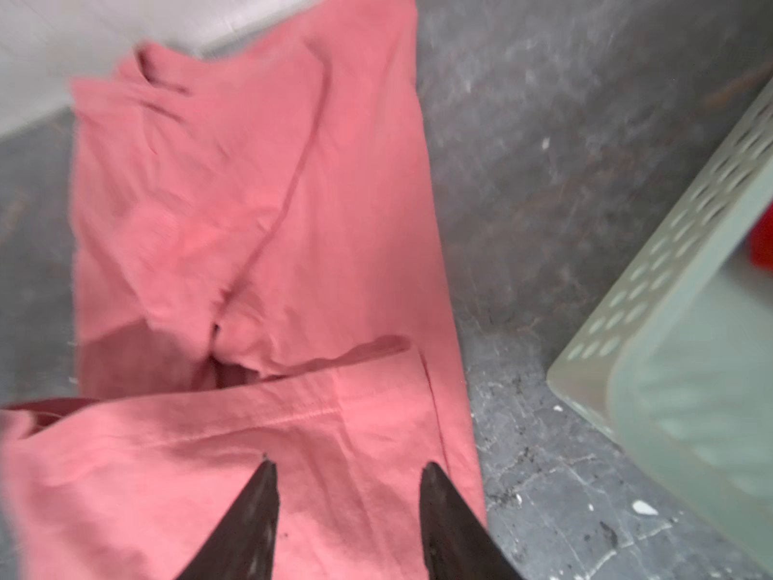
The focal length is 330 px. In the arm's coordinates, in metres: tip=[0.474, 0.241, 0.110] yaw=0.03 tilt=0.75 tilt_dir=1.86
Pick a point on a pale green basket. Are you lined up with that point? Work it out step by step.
Pale green basket: at (694, 367)
Where the gripper would land if lowered vertically: (383, 433)
Offset right in the image: about 0.147 m
Offset up in the image: about 0.030 m
Image right, in the arm's axes = (cos(yaw), sin(yaw)) = (cos(0.03), sin(0.03)) = (1.000, 0.030)
Image up, in the arm's axes = (-sin(yaw), cos(yaw)) = (-0.030, 1.000)
Move = offset right * image right + offset up * image up = 0.147 * (1.000, 0.030) + 0.030 * (-0.030, 1.000) = (0.146, 0.034) m
New position = tip + move = (0.474, 0.241) + (0.146, 0.034) = (0.620, 0.275) m
Distance to move = sqrt(0.146^2 + 0.034^2) = 0.150 m
Lined up (within 0.02 m)? 0.150 >= 0.02, so no
